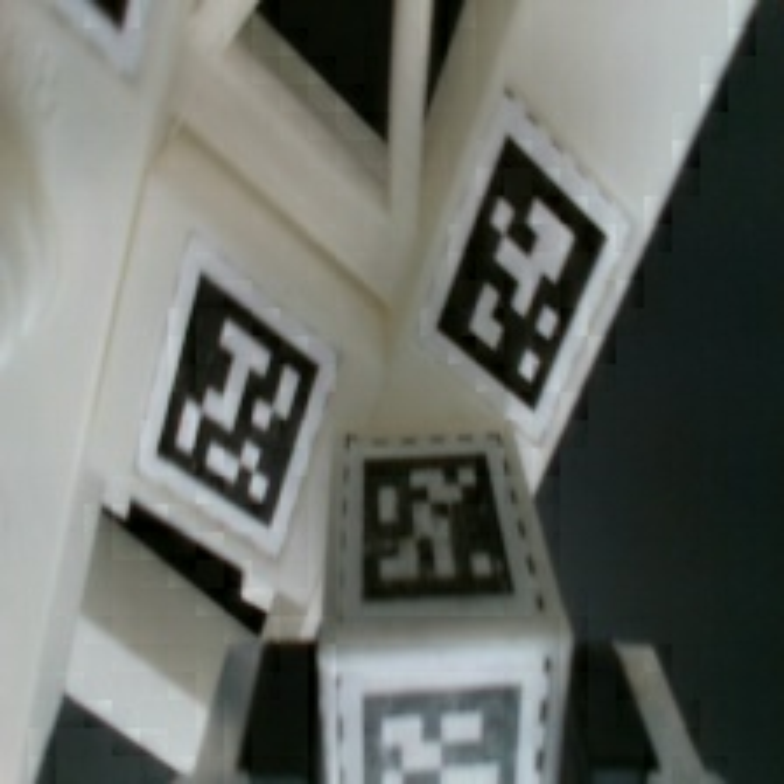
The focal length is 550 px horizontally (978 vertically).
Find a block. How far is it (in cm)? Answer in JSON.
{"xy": [446, 642], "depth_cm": 6.6}
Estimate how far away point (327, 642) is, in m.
0.07
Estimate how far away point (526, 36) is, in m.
0.08
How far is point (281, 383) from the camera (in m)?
0.09
